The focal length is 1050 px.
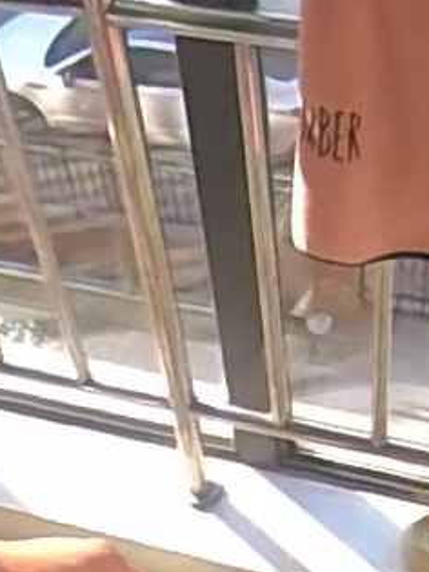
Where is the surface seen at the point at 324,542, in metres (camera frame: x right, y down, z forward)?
(0.157, 0.366, 1.478)

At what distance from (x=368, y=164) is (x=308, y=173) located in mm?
59

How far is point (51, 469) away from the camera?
169.9 cm

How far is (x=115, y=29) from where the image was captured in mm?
1016

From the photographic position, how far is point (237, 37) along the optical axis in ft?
3.167

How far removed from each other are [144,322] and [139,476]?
0.425 metres

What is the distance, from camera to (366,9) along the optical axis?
83.7 centimetres

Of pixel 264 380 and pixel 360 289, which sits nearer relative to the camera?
pixel 264 380

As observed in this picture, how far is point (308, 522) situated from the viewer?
1506mm

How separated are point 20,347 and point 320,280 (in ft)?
1.898

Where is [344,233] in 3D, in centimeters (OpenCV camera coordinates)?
(12.7, -5.1, 102.1)

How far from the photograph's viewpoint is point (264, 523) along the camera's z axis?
1530 mm

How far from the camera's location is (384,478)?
59.99 inches

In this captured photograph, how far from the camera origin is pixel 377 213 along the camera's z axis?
3.255 ft

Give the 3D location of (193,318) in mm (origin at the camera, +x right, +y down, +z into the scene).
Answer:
(-39, 62, 1989)

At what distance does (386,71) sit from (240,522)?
86.5 centimetres

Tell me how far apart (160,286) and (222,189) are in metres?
0.290

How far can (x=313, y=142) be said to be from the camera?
37.50 inches

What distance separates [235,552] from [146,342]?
1.437 feet
